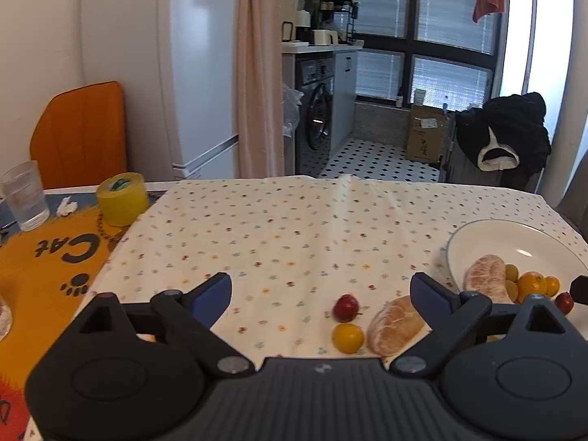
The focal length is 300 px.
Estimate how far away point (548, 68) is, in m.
1.192
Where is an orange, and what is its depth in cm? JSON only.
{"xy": [532, 282], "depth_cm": 25.5}
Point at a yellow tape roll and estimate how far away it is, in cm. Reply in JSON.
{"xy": [123, 199], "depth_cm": 35.9}
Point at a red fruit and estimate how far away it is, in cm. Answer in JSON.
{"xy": [346, 308], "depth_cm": 25.8}
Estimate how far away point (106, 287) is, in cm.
25.8
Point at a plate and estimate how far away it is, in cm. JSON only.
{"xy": [525, 247], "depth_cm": 33.0}
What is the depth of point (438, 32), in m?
2.233
